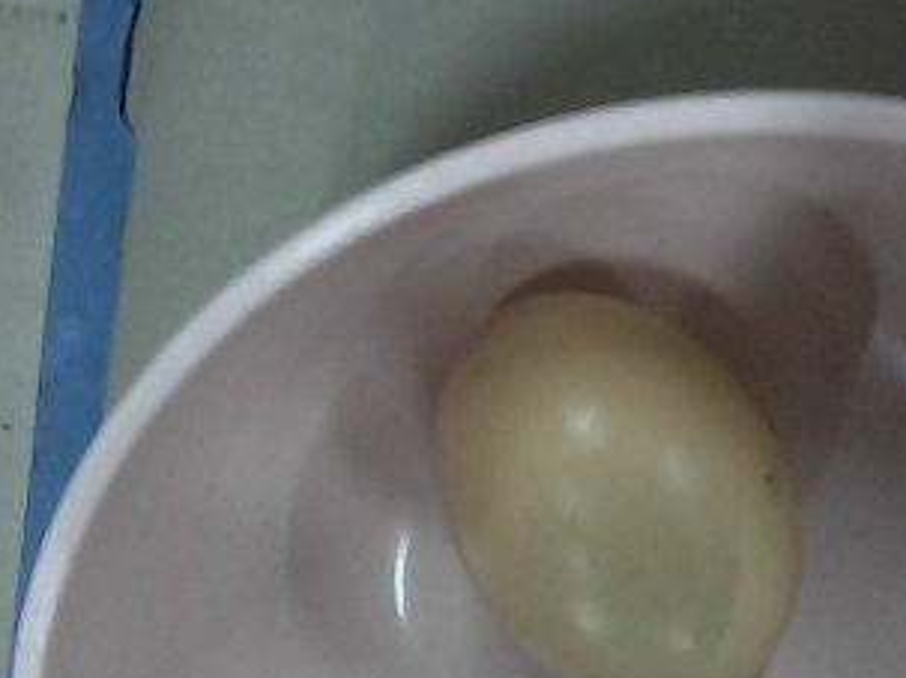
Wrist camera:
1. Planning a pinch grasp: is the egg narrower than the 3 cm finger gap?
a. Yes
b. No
b.
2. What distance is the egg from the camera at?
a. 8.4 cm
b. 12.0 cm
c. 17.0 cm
c.
